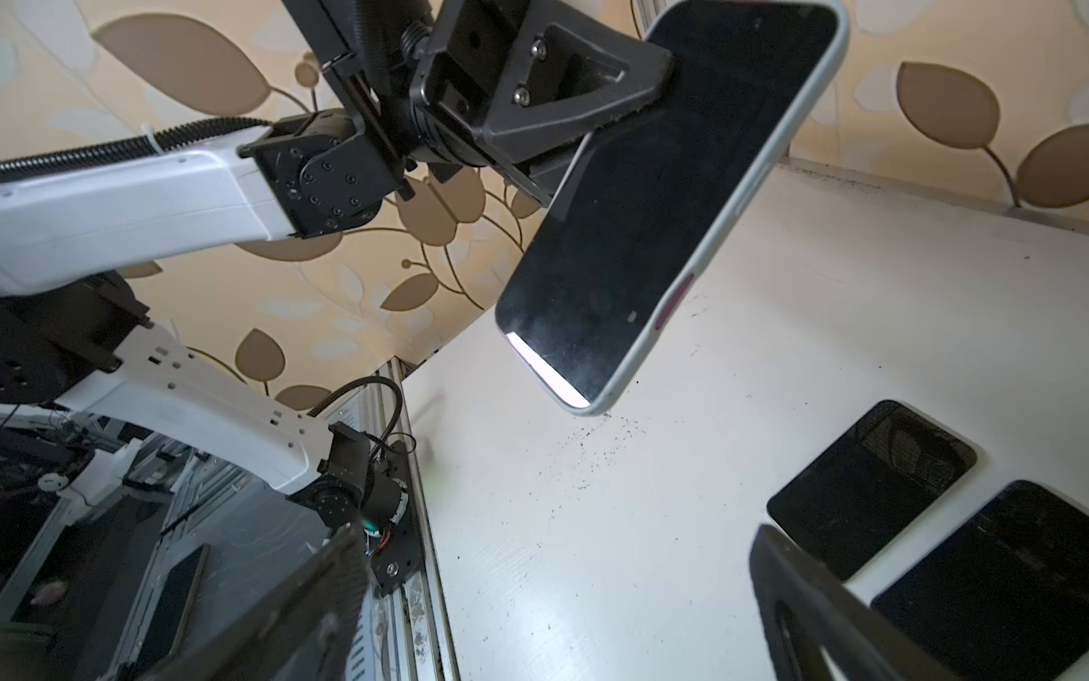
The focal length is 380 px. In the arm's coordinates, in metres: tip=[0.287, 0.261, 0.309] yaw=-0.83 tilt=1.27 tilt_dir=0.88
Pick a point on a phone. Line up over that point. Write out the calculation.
Phone: at (663, 178)
Spot straight below the gripper: (717, 666)
Gap right in the picture: about 0.053 m, ignoring height (the point only appears left of the landing spot because of the viewpoint)
Gap up in the picture: about 0.104 m
Picture right, in the arm's axes = (cos(yaw), sin(yaw)) = (cos(-0.83), sin(-0.83)) = (0.675, -0.738)
Picture up, in the arm's axes = (-sin(yaw), cos(yaw)) = (0.738, 0.675)
Move = gap right * picture right + gap up * picture up = 0.053 * (0.675, -0.738) + 0.104 * (0.738, 0.675) = (0.113, 0.031) m
Goal = tip + move = (0.287, 0.261) + (0.113, 0.031) = (0.400, 0.292) m
Length of the move = sqrt(0.113^2 + 0.031^2) = 0.117 m
Lined up before the move (within 0.02 m)? 0.117 >= 0.02, so no
